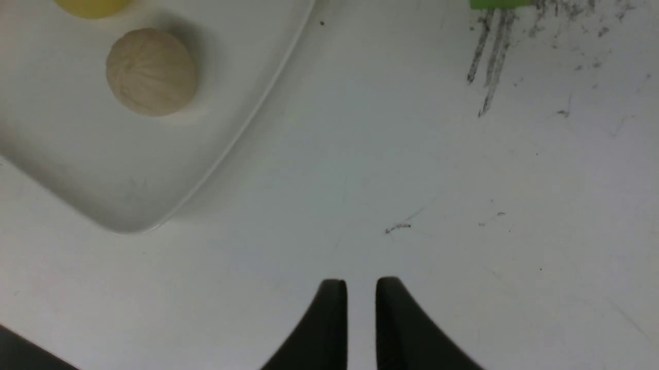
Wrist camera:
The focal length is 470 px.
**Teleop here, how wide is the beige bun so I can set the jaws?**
Just about 0.051 m.

